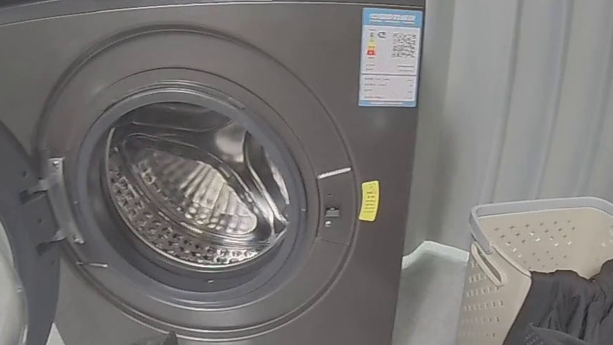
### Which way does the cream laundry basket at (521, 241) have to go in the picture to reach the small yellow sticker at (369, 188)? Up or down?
up

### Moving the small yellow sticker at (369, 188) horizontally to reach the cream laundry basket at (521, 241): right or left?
right

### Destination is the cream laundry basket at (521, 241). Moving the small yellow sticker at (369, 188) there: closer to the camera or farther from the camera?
farther

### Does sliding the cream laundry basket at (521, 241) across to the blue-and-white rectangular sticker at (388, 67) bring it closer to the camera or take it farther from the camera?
closer

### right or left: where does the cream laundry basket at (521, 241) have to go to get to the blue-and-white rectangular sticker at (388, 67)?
left

